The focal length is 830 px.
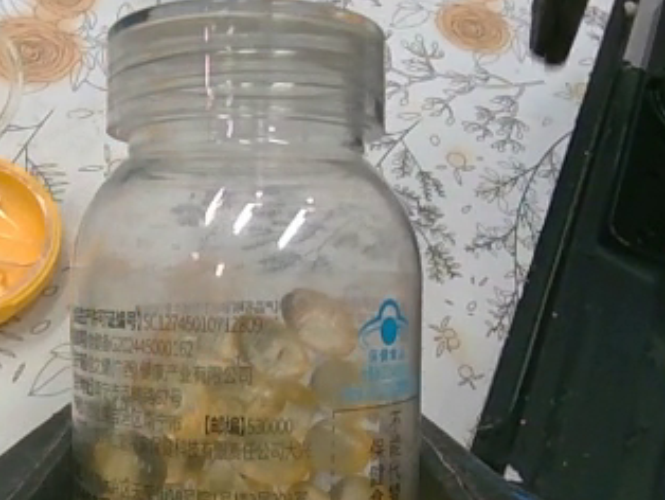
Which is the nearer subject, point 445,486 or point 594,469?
point 445,486

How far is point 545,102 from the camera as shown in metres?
0.419

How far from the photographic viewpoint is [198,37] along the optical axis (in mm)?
94

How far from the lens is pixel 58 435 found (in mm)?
121

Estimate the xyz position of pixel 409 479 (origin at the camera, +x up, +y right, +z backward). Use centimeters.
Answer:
(-3.0, 1.0, -10.8)

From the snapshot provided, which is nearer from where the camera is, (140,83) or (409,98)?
(140,83)

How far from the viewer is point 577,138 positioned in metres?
0.408

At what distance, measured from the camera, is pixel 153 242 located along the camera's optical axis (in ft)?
0.298

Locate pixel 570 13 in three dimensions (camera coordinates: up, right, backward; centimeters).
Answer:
(3.0, 3.0, -11.3)

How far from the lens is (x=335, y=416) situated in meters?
0.095

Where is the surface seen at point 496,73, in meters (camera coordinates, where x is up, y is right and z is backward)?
(0.085, 0.079, -0.424)

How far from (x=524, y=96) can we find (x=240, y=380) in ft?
1.163

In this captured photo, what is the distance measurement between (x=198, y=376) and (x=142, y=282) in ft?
0.039

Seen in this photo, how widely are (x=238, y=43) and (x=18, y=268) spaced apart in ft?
0.715

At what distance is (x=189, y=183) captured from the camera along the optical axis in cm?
9.2

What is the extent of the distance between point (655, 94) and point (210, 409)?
1.271ft

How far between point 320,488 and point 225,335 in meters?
0.022

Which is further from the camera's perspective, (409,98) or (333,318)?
(409,98)

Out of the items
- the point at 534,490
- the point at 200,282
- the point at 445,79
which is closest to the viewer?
the point at 200,282

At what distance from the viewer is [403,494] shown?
0.105 meters

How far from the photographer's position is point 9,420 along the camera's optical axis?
25.9 cm

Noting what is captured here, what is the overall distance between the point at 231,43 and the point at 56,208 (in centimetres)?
21.9

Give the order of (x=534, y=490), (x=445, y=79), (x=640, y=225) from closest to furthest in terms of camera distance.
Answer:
1. (x=534, y=490)
2. (x=640, y=225)
3. (x=445, y=79)
